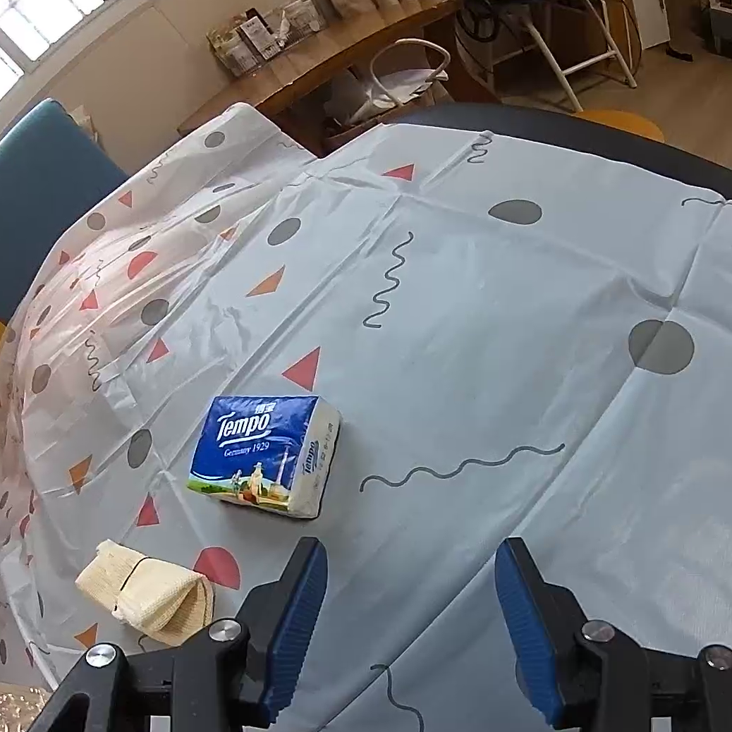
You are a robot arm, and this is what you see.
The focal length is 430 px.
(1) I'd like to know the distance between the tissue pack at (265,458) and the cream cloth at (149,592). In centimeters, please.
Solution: 10.4
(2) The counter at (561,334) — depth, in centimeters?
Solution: 18.5
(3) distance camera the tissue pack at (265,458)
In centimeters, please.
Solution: 18.6
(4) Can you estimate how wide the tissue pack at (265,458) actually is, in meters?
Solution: 0.053
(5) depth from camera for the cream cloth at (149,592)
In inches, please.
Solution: 7.4
